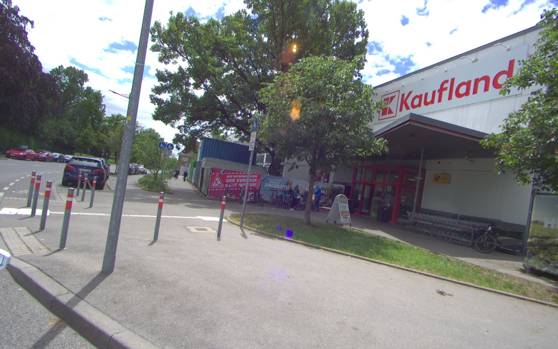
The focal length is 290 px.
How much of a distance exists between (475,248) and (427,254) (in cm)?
499

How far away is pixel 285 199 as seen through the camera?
62.8ft

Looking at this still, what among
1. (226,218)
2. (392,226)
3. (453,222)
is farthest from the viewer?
(392,226)

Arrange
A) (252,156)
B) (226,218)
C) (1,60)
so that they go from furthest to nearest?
(1,60), (252,156), (226,218)

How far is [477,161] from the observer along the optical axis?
1544cm

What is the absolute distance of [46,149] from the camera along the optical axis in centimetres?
4862

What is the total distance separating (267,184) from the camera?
66.5ft

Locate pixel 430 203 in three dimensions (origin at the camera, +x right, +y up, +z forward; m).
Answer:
(9.33, -1.27, 17.77)

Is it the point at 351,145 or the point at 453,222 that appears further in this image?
the point at 453,222

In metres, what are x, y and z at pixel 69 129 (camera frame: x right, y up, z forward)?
(-39.21, 9.36, 53.27)

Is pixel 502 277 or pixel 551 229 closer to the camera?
pixel 502 277

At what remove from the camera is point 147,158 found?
874 inches

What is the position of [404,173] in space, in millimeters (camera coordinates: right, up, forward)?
(7661, 520, 17757)

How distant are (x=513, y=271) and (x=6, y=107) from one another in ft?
169

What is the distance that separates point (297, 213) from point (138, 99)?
13.5m

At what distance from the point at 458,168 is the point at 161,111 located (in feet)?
62.9

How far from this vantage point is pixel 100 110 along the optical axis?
6963 cm

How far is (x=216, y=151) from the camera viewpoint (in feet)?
103

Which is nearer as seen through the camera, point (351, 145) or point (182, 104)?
point (351, 145)

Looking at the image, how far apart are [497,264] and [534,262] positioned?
1.11 metres

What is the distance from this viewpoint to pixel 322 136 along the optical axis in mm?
9563

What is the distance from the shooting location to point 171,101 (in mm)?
22738

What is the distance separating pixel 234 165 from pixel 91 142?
4235cm
